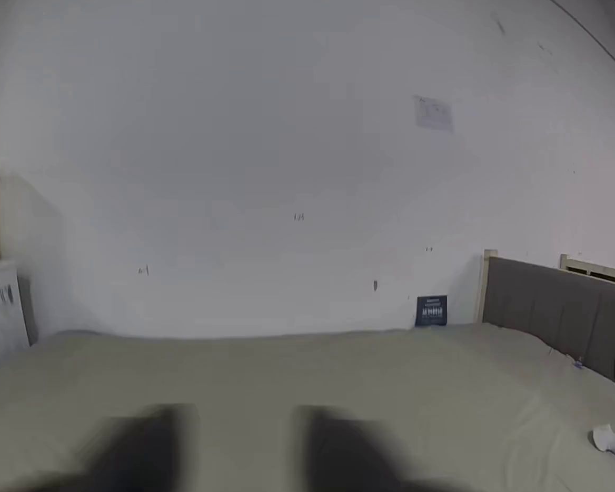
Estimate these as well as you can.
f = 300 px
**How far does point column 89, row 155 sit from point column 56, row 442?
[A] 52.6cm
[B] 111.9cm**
[B]

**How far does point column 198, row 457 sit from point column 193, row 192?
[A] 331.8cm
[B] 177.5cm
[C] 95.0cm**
[C]

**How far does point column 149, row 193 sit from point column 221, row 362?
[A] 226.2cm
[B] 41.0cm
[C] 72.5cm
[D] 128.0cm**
[C]

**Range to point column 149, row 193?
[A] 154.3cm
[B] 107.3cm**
[B]

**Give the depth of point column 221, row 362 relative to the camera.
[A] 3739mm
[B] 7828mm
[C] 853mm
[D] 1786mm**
[C]

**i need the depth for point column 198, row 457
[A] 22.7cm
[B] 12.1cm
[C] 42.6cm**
[C]

